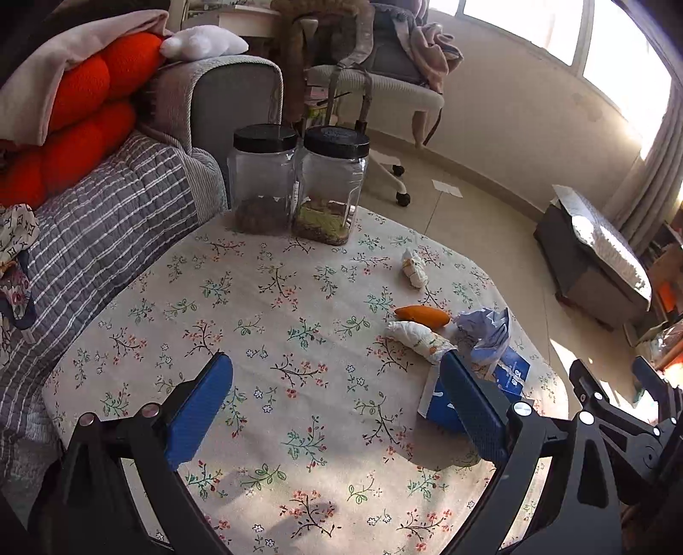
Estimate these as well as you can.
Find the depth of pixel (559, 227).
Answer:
92.4cm
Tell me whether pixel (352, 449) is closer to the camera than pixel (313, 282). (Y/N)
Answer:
Y
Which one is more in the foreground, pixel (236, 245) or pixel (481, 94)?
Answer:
pixel (236, 245)
